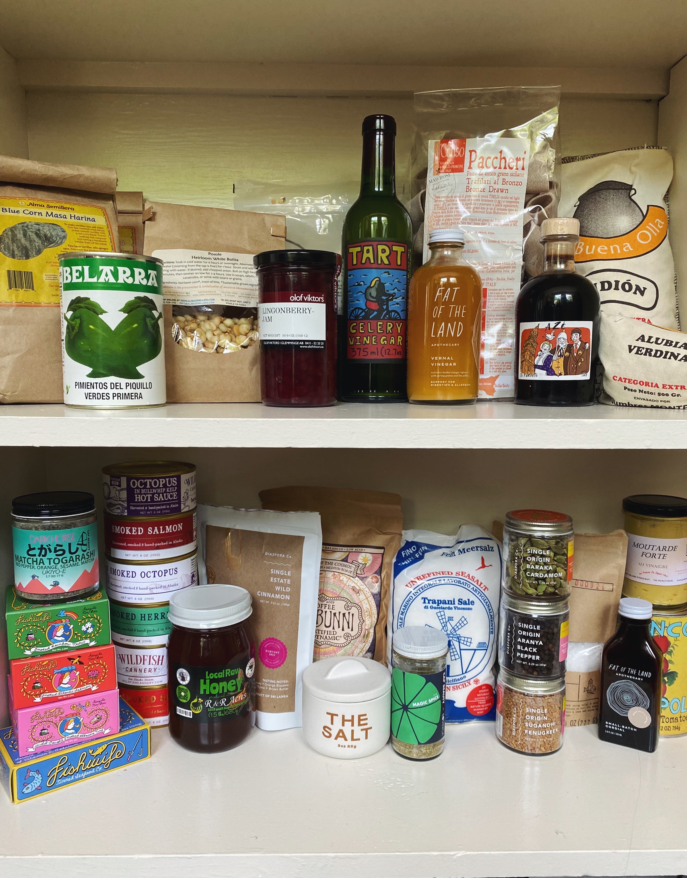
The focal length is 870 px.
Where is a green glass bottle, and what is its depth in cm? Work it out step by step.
Location: (375, 276)
Endpoints: (370, 400), (381, 115)
Apparent size = sqrt((381 - 370)**2 + (400 - 115)**2) = 285 px
Real size ~ 23.5 cm
Distance = focal length * real size / apparent size = 870 * 23.5 / 285 = 71.7 cm
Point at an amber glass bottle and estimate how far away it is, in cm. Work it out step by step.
Location: (445, 324)
Endpoints: (441, 403), (448, 229)
Apparent size = sqrt((448 - 441)**2 + (403 - 229)**2) = 174 px
Real size ~ 13.6 cm
Distance = focal length * real size / apparent size = 870 * 13.6 / 174 = 68.0 cm
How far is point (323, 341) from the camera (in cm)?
66.7
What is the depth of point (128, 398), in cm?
62.8
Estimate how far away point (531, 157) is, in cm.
73.4
